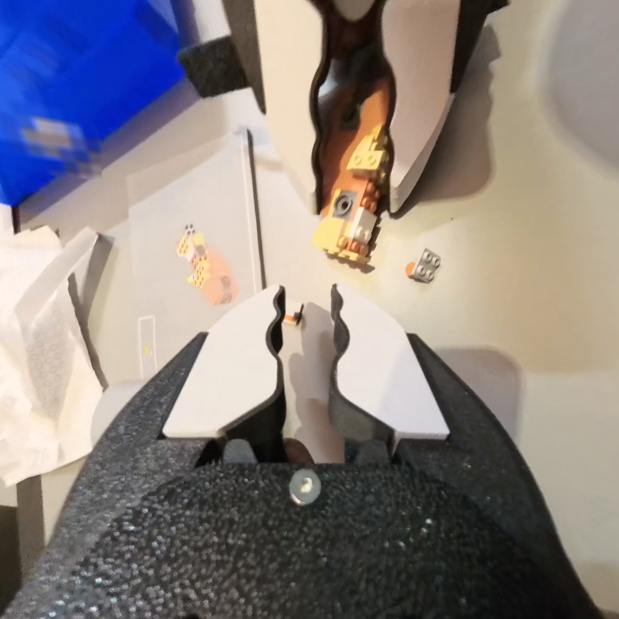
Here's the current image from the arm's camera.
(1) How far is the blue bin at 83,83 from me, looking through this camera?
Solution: 19.8 cm
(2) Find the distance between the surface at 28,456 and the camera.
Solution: 23.2 cm
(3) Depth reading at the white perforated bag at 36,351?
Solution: 23.0 cm
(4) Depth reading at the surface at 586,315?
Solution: 12.6 cm
